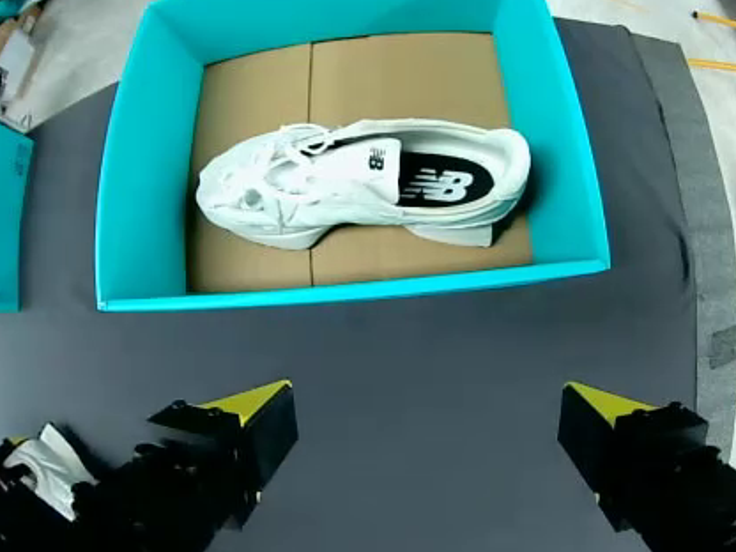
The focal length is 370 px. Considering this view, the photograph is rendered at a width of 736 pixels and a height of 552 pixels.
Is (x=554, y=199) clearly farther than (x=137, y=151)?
No

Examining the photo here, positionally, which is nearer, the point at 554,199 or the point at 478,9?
the point at 554,199

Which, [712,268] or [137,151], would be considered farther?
[712,268]

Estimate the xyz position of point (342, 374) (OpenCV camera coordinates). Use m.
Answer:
(-0.026, 0.094, 0.350)

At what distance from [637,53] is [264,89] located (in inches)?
18.76

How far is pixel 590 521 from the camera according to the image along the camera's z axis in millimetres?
309

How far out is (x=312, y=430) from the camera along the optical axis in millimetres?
352

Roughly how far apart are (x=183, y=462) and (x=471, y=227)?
26.1 centimetres

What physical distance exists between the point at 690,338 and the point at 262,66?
23.48 inches

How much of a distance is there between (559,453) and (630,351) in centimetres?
13.4

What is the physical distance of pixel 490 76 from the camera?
13.49 inches

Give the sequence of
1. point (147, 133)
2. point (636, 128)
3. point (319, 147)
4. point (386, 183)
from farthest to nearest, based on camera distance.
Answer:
point (636, 128), point (147, 133), point (319, 147), point (386, 183)

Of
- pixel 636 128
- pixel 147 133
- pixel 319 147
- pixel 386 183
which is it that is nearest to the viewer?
pixel 386 183

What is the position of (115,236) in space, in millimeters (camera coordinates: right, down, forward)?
(-213, -28, 258)

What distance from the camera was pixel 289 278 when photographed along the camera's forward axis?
357 millimetres

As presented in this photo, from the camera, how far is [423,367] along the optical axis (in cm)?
34.2

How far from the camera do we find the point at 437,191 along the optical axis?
0.291m

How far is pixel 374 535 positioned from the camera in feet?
1.113

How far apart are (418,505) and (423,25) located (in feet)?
1.696

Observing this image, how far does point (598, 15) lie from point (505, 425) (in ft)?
5.539

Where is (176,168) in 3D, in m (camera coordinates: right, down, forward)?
(-0.210, -0.109, 0.351)

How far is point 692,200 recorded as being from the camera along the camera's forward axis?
12.31 inches

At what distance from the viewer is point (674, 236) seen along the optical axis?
0.314 m
